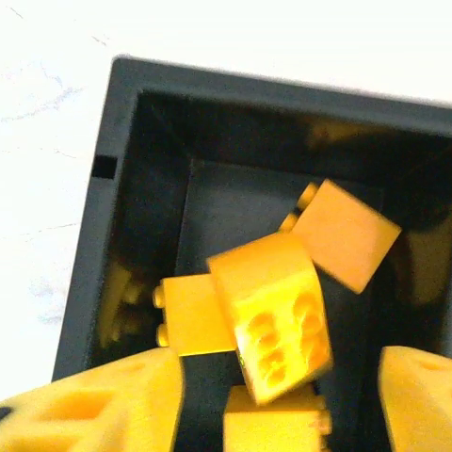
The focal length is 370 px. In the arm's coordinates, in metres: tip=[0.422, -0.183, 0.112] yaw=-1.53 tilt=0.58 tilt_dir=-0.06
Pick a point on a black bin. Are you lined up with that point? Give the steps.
Black bin: at (206, 155)
Where the gripper would land: (275, 347)
Gap right in the picture ≈ -0.030 m
Gap up in the picture ≈ 0.079 m
Picture right, in the arm's axes = (cos(yaw), sin(yaw)) = (cos(-1.53), sin(-1.53)) = (0.041, -0.999)
Picture up, in the arm's axes = (-sin(yaw), cos(yaw)) = (0.999, 0.041)
Move = gap right × picture right + gap up × picture up = -0.030 × (0.041, -0.999) + 0.079 × (0.999, 0.041) = (0.078, 0.033) m
Target = tip + move = (0.422, -0.183) + (0.078, 0.033) = (0.500, -0.150) m
Length of the move = √(0.078² + 0.033²) = 0.085 m
Lined up (within 0.02 m)? 0.085 ≥ 0.02, so no
